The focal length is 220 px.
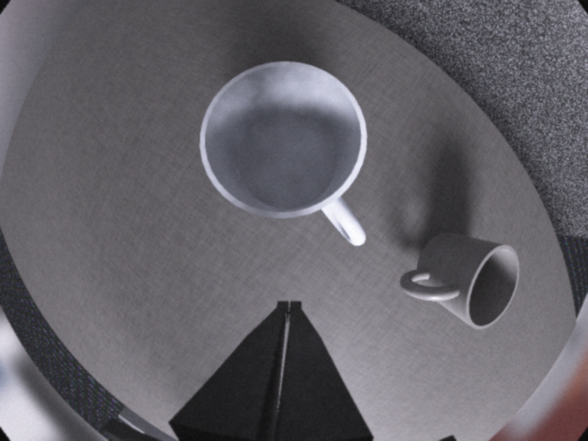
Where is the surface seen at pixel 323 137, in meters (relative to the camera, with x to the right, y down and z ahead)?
(0.025, -0.070, 0.179)

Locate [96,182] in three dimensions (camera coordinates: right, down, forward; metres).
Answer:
(-0.232, -0.045, 0.187)

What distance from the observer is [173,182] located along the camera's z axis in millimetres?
186

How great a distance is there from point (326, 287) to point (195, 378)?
0.648 feet

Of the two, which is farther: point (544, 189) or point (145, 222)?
point (544, 189)

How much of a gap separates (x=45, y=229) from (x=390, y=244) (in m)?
0.478

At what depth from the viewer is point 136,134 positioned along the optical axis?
183mm

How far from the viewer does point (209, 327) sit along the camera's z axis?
0.197m

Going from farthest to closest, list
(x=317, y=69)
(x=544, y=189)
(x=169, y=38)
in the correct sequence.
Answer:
1. (x=544, y=189)
2. (x=169, y=38)
3. (x=317, y=69)

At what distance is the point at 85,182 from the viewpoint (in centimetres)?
18.7

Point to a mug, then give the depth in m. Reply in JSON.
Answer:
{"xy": [286, 143], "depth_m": 0.179}

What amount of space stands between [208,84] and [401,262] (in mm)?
253

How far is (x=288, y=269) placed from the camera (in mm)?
192

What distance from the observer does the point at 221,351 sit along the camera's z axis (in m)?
0.199

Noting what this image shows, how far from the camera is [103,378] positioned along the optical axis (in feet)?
0.694

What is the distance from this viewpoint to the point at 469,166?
0.183m

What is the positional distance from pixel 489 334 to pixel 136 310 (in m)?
0.459

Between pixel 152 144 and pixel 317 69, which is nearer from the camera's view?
pixel 317 69
